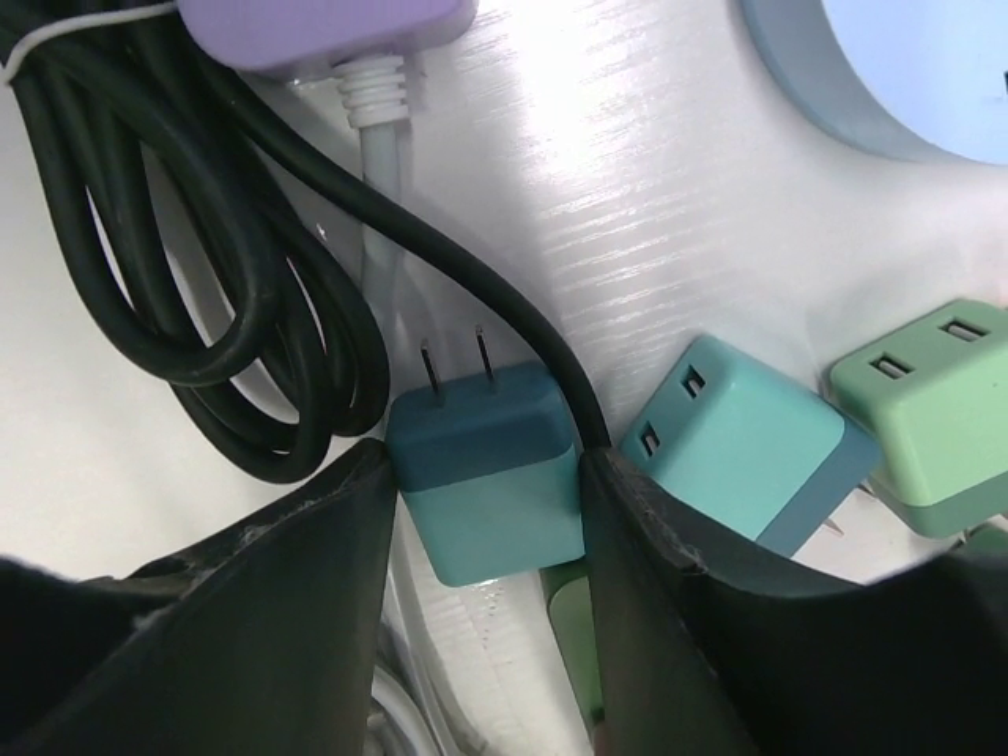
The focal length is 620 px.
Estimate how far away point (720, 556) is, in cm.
7.8
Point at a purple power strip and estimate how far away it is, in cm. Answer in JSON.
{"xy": [274, 38], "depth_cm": 10.0}
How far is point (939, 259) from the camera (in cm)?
15.1
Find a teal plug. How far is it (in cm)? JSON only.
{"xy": [736, 440], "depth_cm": 14.0}
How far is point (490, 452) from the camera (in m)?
0.137
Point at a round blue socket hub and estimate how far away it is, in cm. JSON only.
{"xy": [898, 77], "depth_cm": 10.8}
